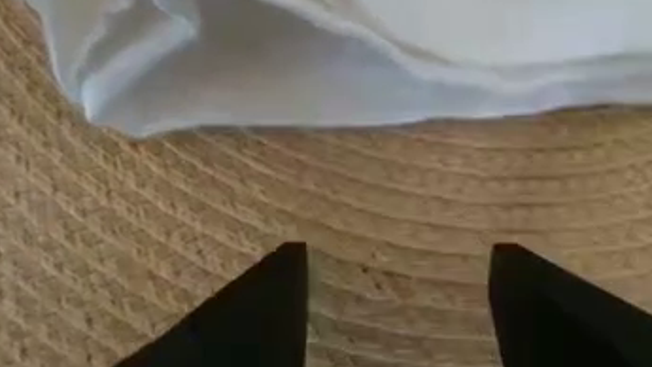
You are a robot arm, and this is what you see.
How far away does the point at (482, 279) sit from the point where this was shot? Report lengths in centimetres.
11.7
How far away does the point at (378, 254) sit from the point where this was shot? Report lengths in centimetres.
11.9
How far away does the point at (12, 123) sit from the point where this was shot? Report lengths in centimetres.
12.3
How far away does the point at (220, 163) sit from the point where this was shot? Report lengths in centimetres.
12.2
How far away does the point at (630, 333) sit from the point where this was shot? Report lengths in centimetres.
6.9
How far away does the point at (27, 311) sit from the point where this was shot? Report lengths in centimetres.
11.9
